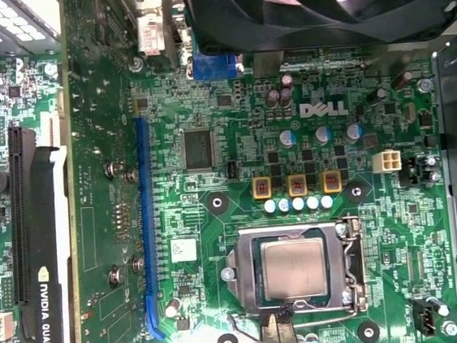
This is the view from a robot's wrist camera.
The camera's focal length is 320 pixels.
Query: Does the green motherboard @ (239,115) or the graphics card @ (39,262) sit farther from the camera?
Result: The green motherboard
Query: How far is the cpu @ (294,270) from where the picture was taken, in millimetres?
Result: 166 mm
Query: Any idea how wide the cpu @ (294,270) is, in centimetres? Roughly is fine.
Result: 3 cm
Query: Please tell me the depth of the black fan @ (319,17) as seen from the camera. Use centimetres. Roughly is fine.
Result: 12 cm
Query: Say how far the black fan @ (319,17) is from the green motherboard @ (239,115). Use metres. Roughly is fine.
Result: 0.07 m
